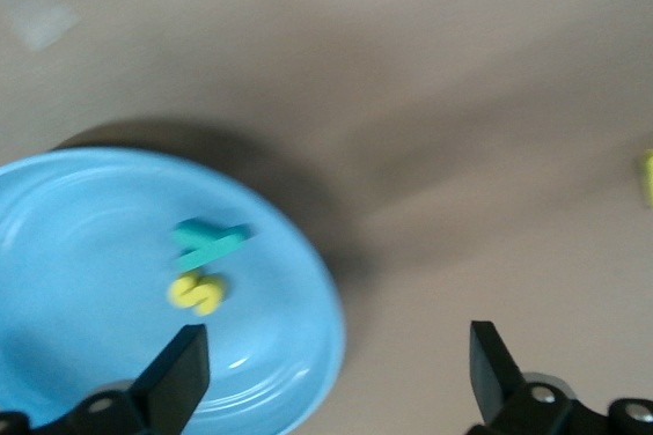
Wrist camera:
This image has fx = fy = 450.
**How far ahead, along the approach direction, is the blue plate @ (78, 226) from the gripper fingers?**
Around 5.2 centimeters forward.

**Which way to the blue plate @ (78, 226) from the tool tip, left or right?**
Easy: left.

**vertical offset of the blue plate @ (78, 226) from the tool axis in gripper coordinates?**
You'd move 2.7 centimeters up.

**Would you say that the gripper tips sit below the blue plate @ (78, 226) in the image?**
Yes.

